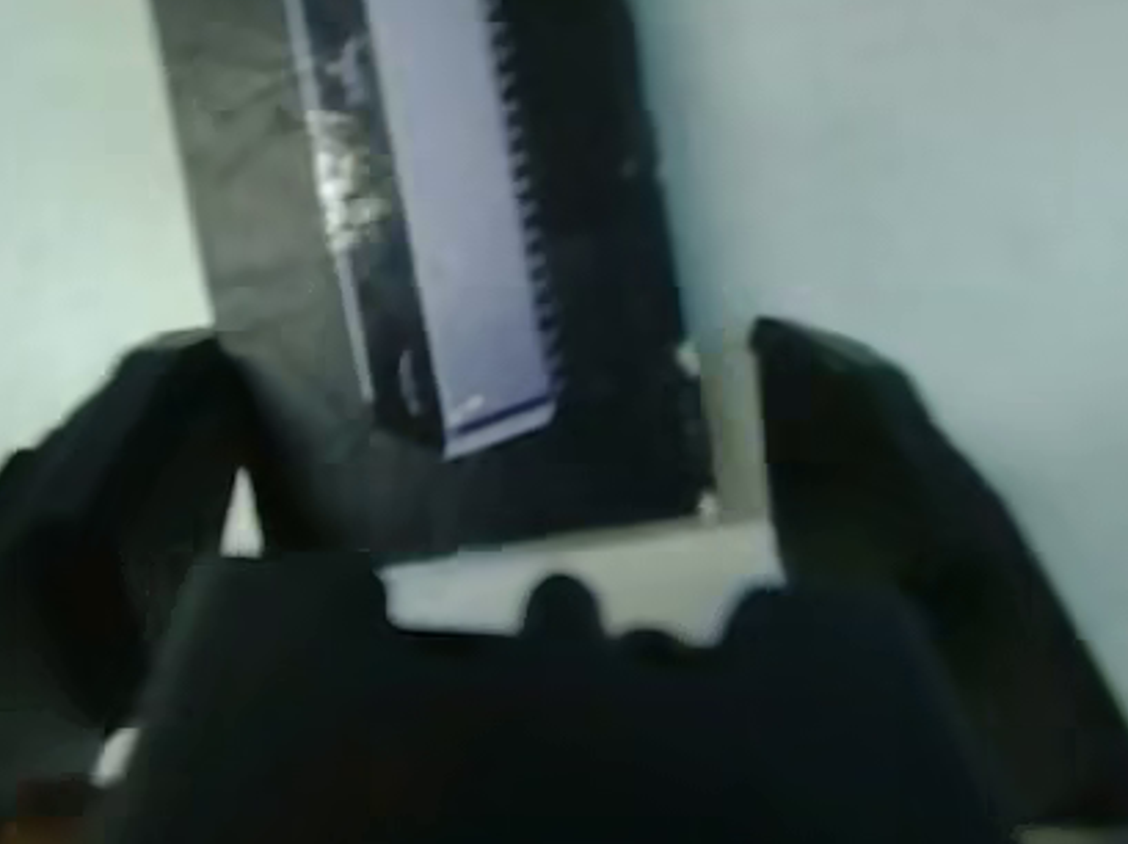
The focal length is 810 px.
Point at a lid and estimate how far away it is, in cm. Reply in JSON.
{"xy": [439, 119], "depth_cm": 9.1}
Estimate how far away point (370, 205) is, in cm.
9.2
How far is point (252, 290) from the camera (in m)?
0.094
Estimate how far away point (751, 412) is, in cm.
11.1
